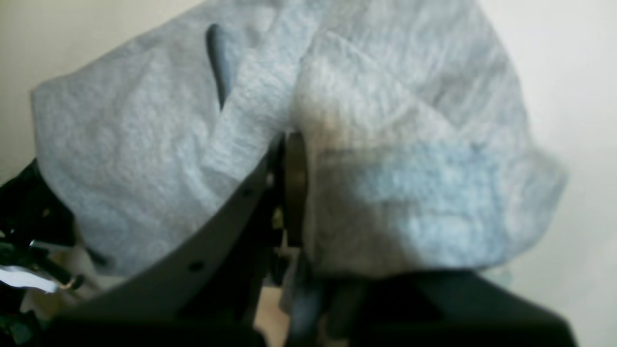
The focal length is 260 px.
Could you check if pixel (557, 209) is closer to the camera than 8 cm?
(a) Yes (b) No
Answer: b
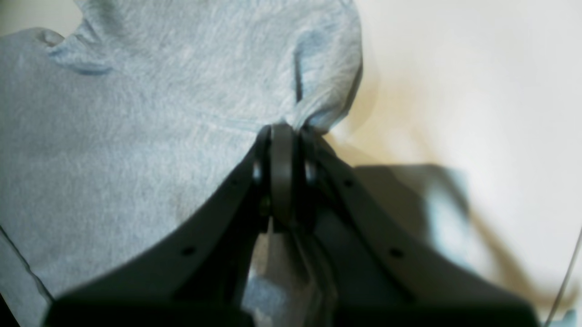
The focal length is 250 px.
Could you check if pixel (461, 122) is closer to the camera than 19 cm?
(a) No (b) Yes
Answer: b
